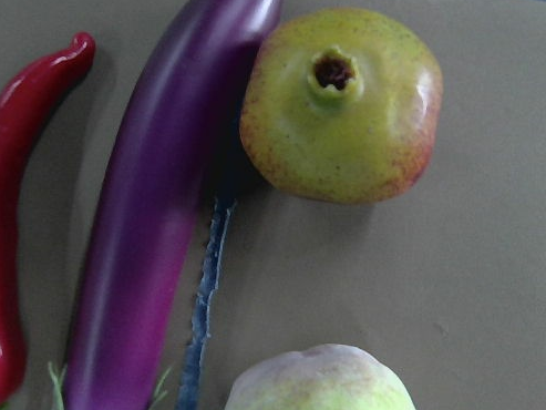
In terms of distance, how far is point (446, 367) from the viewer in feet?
0.787

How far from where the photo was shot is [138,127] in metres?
0.207

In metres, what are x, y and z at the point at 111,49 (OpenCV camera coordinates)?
(-0.079, -0.076, 0.246)

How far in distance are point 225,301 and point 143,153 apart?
0.265 feet

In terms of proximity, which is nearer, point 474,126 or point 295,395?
point 295,395

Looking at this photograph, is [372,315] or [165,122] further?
[372,315]

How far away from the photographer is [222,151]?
24.3 centimetres

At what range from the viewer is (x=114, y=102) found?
0.802 feet

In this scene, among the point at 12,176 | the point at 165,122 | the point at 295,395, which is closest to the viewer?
the point at 295,395

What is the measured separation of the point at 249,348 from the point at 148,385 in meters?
0.048

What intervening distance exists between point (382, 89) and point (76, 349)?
157 mm

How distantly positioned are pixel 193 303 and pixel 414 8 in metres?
0.177

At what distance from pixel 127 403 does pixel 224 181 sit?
104 millimetres

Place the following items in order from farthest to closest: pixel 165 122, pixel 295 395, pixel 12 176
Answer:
pixel 12 176, pixel 165 122, pixel 295 395

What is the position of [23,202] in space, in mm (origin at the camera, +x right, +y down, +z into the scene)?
(-119, -1, 242)

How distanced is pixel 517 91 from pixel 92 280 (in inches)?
8.35

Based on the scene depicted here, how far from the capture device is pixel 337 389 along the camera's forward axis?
0.599 ft

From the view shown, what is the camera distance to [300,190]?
7.40 inches

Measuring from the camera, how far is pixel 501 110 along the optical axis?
24.5 cm

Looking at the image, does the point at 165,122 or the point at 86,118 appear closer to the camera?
the point at 165,122

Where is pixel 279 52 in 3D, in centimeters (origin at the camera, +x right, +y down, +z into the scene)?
(0.2, -5.3, 17.8)

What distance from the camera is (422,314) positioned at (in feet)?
0.790

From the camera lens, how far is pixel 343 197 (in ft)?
0.613
